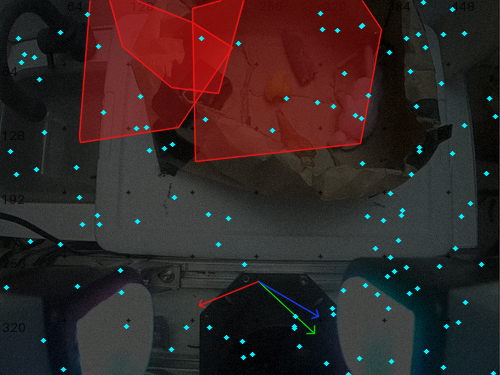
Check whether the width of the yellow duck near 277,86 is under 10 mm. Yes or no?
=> no
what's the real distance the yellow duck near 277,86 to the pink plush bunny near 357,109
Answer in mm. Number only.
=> 88
